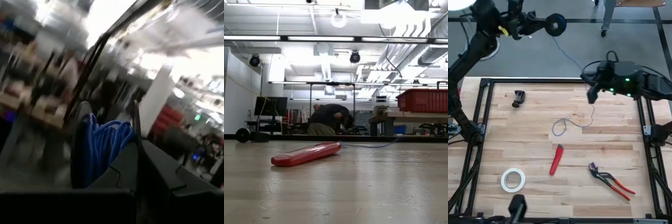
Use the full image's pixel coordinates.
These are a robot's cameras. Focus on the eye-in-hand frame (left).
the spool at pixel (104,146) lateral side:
Left
